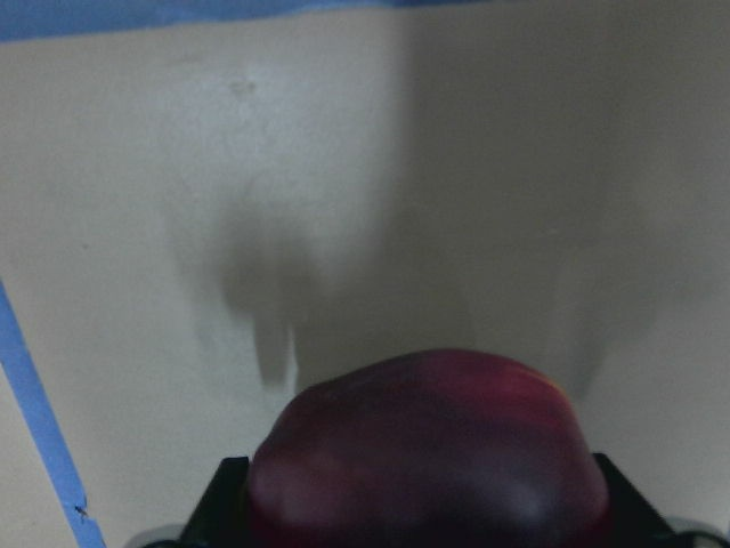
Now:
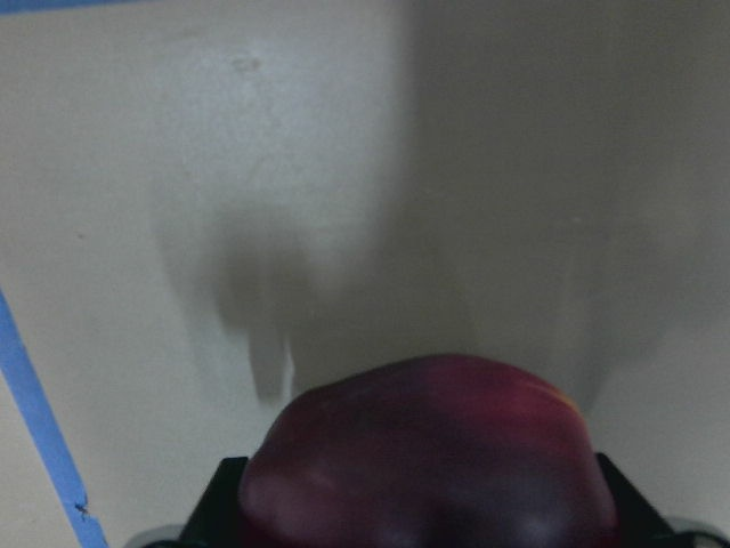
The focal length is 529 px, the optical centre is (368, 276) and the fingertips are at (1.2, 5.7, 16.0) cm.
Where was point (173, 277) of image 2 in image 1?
[174, 286]
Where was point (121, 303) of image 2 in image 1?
[123, 310]
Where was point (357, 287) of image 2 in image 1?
[349, 292]
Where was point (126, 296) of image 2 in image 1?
[128, 303]
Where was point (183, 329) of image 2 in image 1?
[184, 333]
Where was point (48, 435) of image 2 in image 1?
[49, 438]
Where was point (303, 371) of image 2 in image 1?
[307, 370]
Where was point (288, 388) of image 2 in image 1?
[291, 386]
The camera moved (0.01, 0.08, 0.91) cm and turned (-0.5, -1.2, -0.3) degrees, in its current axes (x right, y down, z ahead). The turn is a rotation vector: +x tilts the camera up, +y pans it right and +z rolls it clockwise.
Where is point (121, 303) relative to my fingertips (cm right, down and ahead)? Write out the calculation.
Match in image 1: (123, 310)
Lens distortion: small
Without the rotation = (123, 310) rotated by (0.5, 1.2, 0.3) degrees = (136, 304)
Shift in x = 136 - 121 = 15 px
Pixels from centre = 136 - 368 = -232 px
Depth = (focal length * move right - pixels from centre * move ahead) / shift = (529 * 0.01 - (-232) * 0.91) / 15 = (5.29 - (-211.12)) / 15 = 216.41 / 15 = 14.4 cm
Right of the camera = (x - centre x) * depth / focal length = (121 - 368) * 14.4 / 529 = -6.7 cm
Down from the camera = (y - centre y) * depth / focal length = (303 - 276) * 14.4 / 529 = 0.7 cm
From the fingertips = (right, down, depth) - fingertips = (-6.7, 0.7, 14.4) - (1.2, 5.7, 16.0) = (-7.9, -5.0, -1.6) cm
Would closing now pinch that exact spot? no
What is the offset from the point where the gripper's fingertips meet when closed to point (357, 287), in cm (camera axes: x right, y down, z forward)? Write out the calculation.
Match in image 1: (349, 292)
Lens distortion: small
Without the rotation = (349, 292) rotated by (0.5, 1.2, 0.3) degrees = (360, 287)
Shift in x = 360 - 357 = 3 px, too small to triangulate
Estimated depth: about 14.7 cm
Right of the camera = (x - centre x) * depth / focal length = (357 - 368) * 14.7 / 529 = -0.3 cm
Down from the camera = (y - centre y) * depth / focal length = (287 - 276) * 14.7 / 529 = 0.3 cm
From the fingertips = (right, down, depth) - fingertips = (-0.3, 0.3, 14.7) - (1.2, 5.7, 16.0) = (-1.5, -5.4, -1.3) cm
Would closing now pinch that exact spot? no
